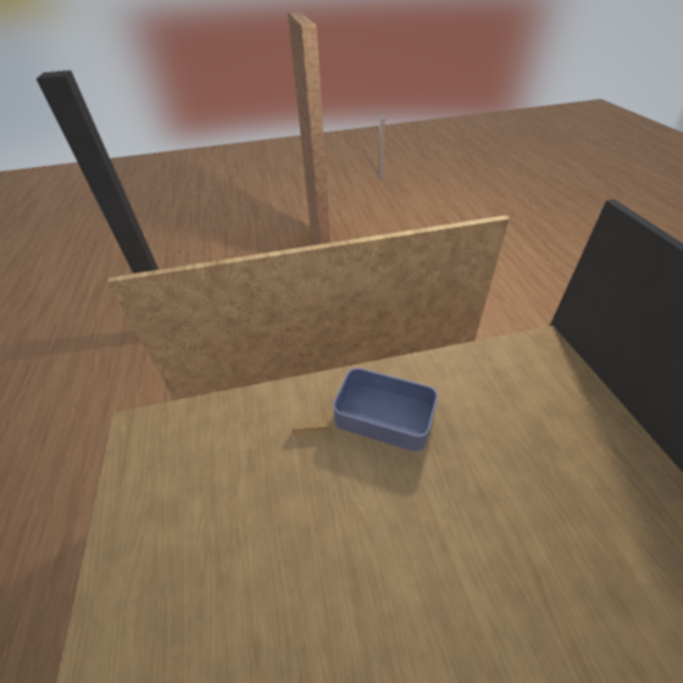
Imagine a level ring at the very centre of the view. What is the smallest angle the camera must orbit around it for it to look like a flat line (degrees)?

46 deg

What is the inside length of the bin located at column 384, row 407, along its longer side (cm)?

20.5 centimetres

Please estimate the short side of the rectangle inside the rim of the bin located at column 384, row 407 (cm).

12.9 centimetres

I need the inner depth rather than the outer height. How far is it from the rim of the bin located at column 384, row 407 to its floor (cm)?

5.6 centimetres

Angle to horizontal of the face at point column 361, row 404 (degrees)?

0 deg

